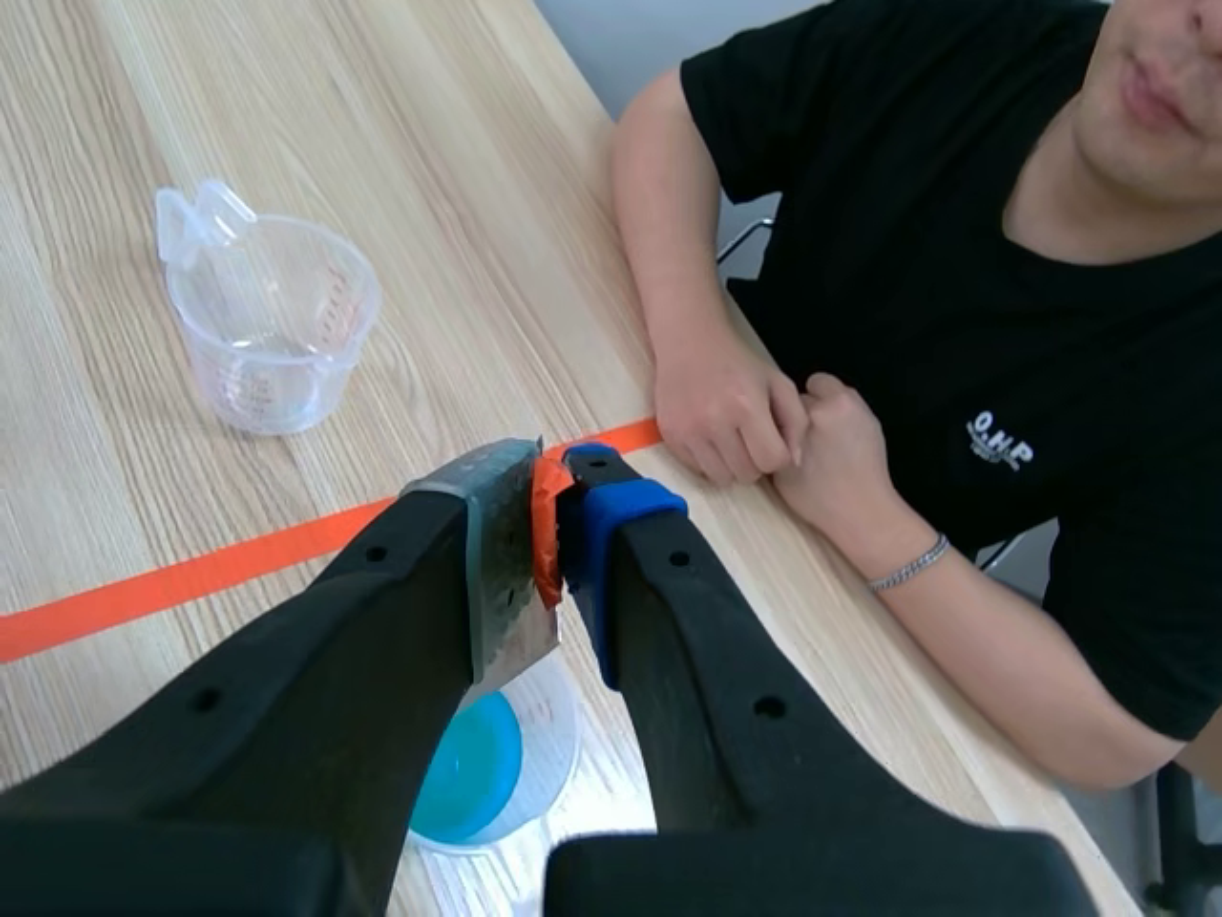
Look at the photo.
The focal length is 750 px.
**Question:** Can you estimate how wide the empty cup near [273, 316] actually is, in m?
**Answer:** Around 0.09 m.

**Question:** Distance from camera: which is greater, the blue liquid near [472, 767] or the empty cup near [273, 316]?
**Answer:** The empty cup.

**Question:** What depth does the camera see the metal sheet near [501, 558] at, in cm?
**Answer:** Around 11 cm.

